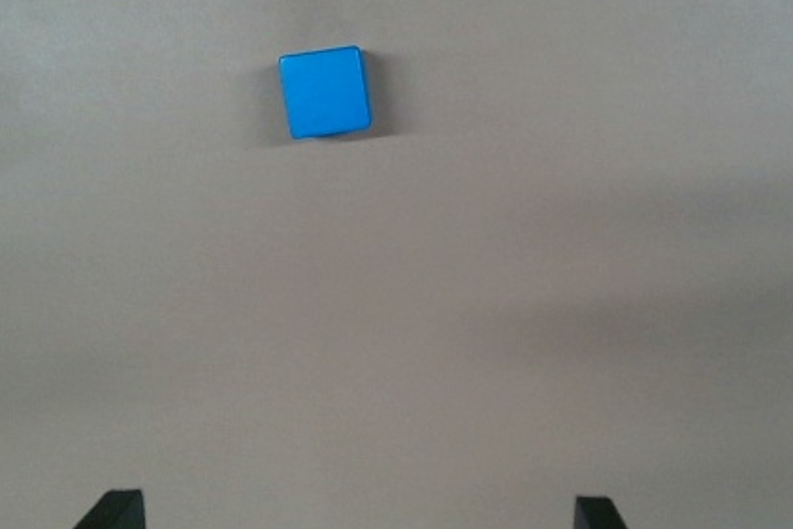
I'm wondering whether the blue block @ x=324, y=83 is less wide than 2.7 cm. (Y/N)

N

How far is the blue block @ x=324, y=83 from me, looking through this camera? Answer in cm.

roughly 43.4 cm

